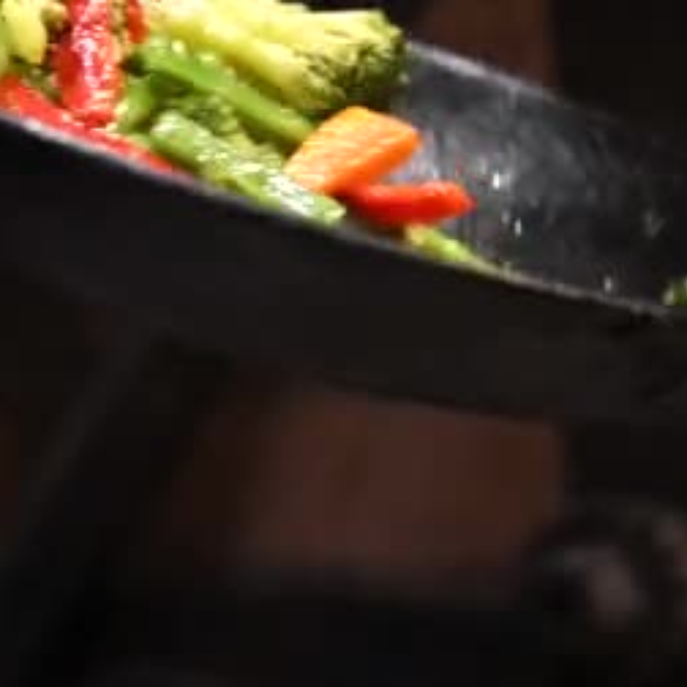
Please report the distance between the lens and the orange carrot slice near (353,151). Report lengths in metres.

1.022 metres.

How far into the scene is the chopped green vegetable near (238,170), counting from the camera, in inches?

39.5 inches.

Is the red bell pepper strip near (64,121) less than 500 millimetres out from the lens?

Nope.

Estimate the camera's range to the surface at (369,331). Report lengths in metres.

0.940 metres.

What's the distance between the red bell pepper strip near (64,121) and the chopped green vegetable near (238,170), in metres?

0.049 metres.

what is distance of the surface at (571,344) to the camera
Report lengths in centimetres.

93.1 centimetres.

